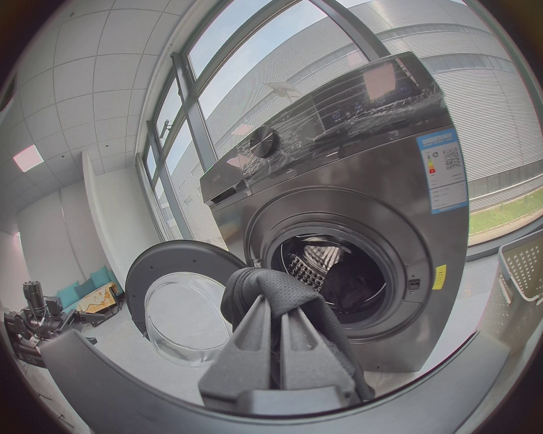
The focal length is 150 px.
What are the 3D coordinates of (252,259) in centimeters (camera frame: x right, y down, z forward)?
(-5.8, 12.7, 43.0)

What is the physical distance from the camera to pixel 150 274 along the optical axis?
0.322m

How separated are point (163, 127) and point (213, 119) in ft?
3.830

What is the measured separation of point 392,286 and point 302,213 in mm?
232

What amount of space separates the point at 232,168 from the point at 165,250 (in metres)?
0.278

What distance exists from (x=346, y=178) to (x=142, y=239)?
3957mm

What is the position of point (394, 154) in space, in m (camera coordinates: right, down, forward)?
(0.168, -0.086, 0.155)

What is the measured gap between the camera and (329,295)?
0.418 metres

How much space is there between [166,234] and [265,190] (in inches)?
142.99

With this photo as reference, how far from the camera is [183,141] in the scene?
1.643 metres

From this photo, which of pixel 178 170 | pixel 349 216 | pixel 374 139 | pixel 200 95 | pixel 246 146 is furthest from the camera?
pixel 178 170

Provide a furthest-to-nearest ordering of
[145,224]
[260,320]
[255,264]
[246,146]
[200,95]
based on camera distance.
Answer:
[145,224], [200,95], [255,264], [246,146], [260,320]

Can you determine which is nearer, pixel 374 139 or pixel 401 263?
pixel 374 139

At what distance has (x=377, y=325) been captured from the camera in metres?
0.253

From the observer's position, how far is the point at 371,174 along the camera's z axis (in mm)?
183

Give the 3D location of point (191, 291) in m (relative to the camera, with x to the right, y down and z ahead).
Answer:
(-0.215, 0.198, 0.337)

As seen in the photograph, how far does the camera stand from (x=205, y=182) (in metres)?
0.421

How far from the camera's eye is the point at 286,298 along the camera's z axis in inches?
2.95

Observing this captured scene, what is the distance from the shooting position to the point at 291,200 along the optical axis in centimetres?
28.1

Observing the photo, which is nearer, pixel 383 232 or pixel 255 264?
pixel 383 232

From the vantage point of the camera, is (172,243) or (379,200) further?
(172,243)

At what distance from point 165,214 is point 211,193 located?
3.396 metres

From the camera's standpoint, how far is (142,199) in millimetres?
2796
